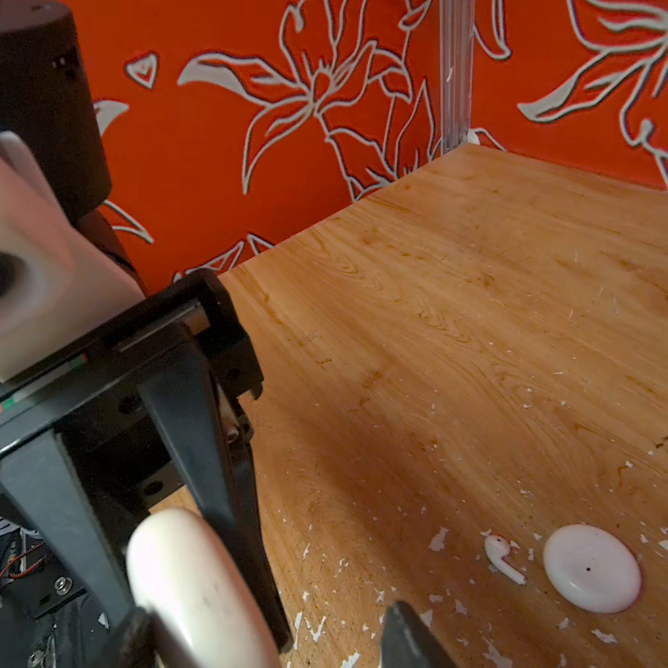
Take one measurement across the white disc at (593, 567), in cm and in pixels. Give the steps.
Physical span: about 4.9 cm
Opposite edges: (566, 598), (618, 539)
Span in the image = sqrt((618 - 566)^2 + (598 - 539)^2) = 79 px
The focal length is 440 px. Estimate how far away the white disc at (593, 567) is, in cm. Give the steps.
Distance from the camera = focal length * physical span / span in the image = 440 * 4.9 / 79 = 27.3 cm
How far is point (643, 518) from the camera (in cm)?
29.6
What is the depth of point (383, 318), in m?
0.507
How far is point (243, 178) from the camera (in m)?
0.680
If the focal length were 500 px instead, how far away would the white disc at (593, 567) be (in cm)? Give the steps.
Distance from the camera = focal length * physical span / span in the image = 500 * 4.9 / 79 = 31.0 cm
